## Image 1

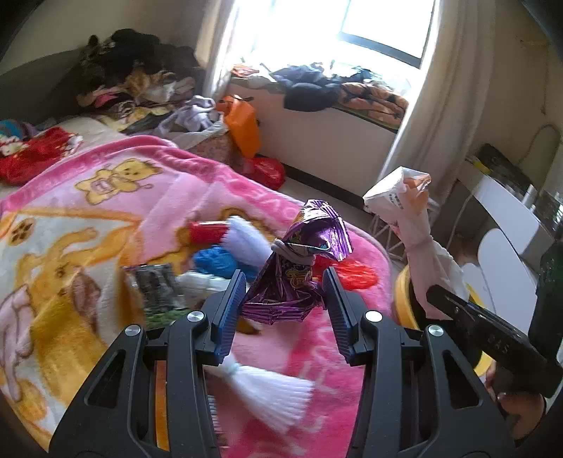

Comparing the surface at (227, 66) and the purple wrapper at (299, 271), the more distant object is the surface at (227, 66).
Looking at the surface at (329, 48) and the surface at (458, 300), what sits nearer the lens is the surface at (458, 300).
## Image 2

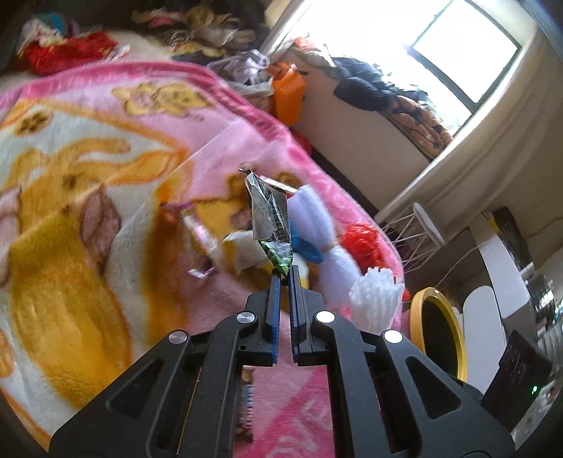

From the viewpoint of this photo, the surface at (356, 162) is 147.0 centimetres away.
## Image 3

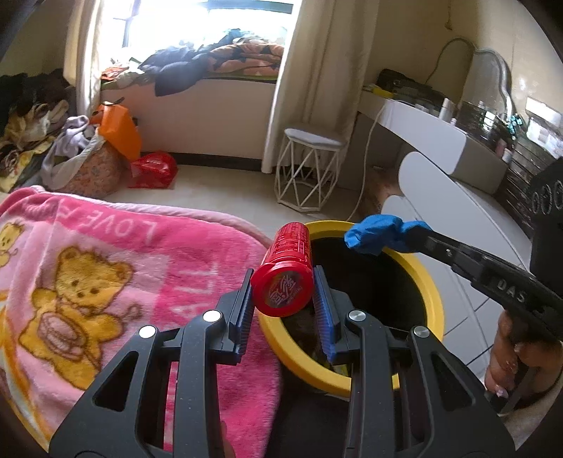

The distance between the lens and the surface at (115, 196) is 106.4 centimetres.
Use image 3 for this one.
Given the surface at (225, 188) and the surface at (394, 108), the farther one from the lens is the surface at (225, 188).
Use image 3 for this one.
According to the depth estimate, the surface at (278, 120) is 106.7 centimetres from the camera.
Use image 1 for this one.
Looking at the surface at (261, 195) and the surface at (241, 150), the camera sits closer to the surface at (261, 195).
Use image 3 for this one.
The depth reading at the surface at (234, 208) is 117.8 centimetres.
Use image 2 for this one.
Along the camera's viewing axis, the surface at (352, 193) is 158.6 centimetres out.
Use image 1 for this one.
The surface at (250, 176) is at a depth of 149.3 centimetres.
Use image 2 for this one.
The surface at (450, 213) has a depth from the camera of 112.2 centimetres.
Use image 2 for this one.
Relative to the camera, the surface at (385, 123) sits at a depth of 123.1 centimetres.
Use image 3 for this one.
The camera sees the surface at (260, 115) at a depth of 125.2 centimetres.
